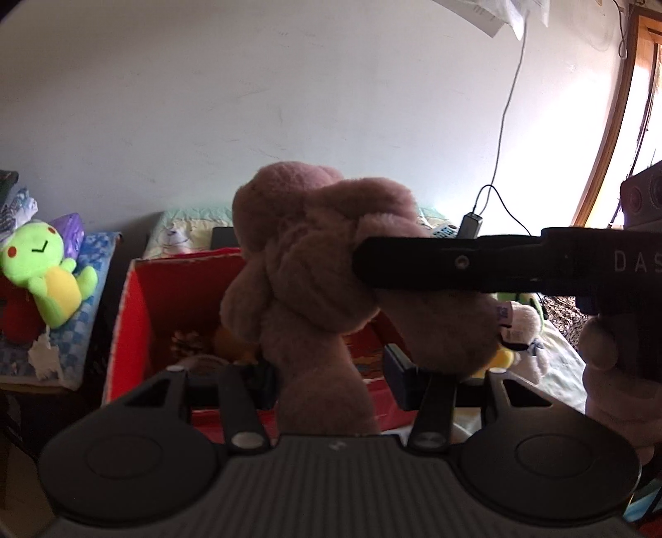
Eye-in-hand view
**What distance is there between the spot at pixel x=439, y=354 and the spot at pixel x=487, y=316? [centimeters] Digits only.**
2.0

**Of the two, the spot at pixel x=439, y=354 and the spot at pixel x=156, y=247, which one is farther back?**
spot at pixel x=156, y=247

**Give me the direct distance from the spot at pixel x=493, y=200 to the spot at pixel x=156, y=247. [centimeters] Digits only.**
100.7

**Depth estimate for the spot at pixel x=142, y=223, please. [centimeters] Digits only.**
63.4

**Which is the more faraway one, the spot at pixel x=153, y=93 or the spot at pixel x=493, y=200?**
spot at pixel x=493, y=200

